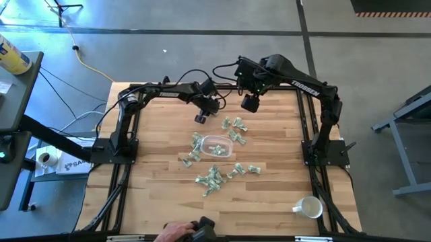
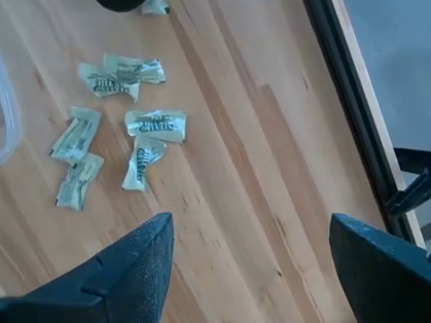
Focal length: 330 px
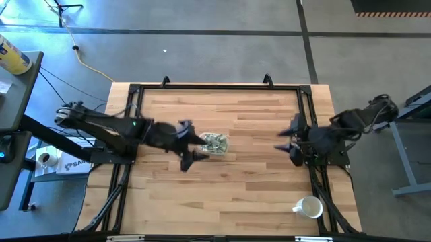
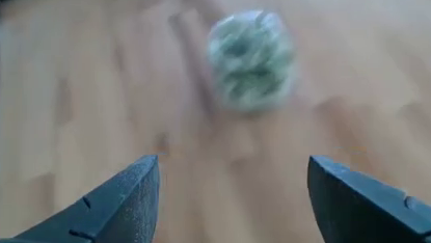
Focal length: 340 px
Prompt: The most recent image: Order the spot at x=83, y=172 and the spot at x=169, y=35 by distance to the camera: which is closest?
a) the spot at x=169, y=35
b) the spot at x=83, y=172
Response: b)

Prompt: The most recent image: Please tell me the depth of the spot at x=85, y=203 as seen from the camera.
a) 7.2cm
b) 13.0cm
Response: a)

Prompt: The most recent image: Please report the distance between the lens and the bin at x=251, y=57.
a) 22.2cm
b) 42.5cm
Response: b)

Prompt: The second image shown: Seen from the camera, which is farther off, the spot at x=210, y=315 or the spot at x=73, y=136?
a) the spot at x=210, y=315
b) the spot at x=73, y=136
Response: a)

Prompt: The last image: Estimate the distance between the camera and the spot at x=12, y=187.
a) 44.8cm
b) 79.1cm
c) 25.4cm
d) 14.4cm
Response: a)

